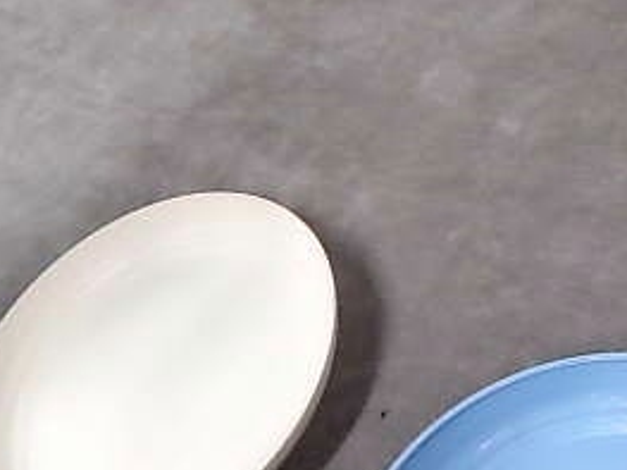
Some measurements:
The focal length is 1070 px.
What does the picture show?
It shows a white oval dish and part of a blue dish on a mottled grey surface.
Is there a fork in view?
No, there is no fork in view.
closest to cam between the white plate seen at (156, 375) and the point at (549, 423)? Reply in plain English.
Pretty sure it's the point at (549, 423).
Tell me the distance between the white plate seen at (156, 375) and the point at (547, 87). A rough figure will do. Reply in plain English.
That's roughly 24 cm.
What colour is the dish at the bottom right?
The dish at the bottom right is blue.
